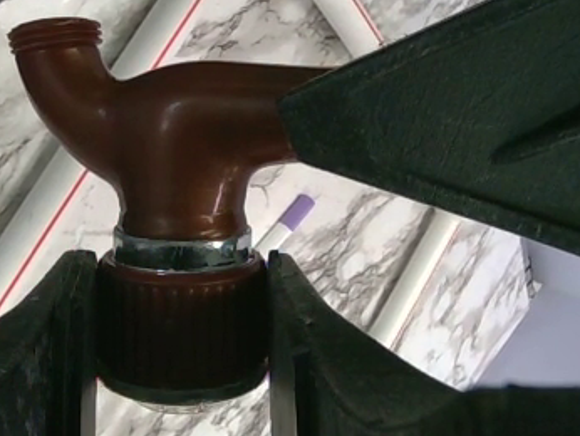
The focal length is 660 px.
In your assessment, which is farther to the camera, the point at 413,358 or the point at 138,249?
the point at 413,358

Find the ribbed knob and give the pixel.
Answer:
(181, 319)

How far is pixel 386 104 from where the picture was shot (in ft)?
0.358

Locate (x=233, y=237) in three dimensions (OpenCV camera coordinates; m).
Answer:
(-0.011, 0.004, 0.130)

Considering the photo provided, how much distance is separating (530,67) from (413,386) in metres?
0.056

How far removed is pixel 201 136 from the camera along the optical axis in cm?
12.4

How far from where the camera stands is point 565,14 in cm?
10.3

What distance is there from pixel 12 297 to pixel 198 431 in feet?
0.750

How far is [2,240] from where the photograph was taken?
32.7 cm

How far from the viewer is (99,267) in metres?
0.127

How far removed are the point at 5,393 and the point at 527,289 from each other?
35.73 inches

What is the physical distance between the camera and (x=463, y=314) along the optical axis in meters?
0.782

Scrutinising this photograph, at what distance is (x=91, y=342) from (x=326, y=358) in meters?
0.049

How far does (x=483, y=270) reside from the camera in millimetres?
785

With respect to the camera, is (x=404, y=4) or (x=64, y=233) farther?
(x=404, y=4)

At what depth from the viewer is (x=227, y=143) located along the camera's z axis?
0.125 m

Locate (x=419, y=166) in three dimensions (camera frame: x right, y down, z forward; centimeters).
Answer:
(2.1, -0.9, 11.2)

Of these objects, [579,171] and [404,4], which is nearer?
[579,171]
